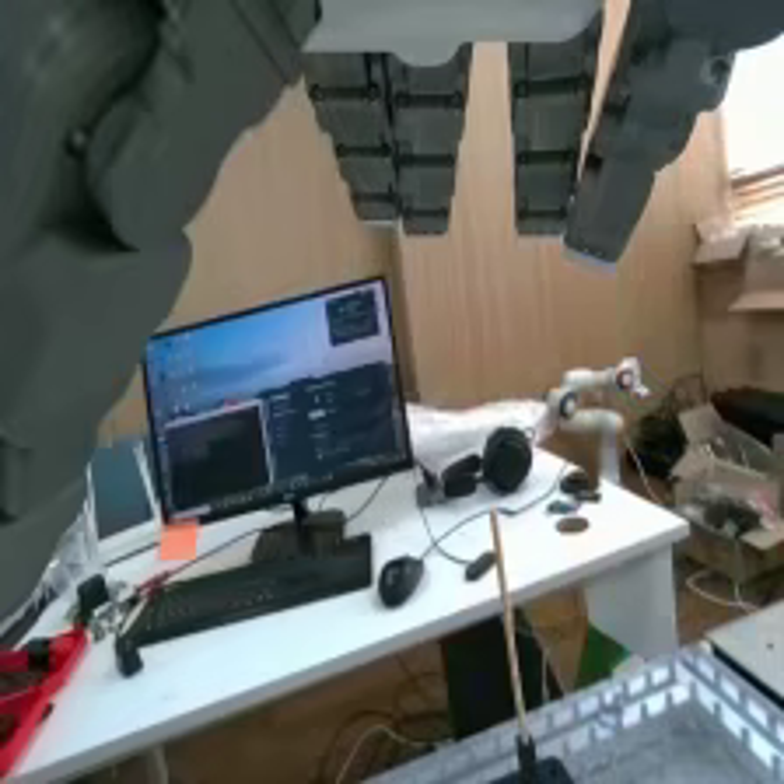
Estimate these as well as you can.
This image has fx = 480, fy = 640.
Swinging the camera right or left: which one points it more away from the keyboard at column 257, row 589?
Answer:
right
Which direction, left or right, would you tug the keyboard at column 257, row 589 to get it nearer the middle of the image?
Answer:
right
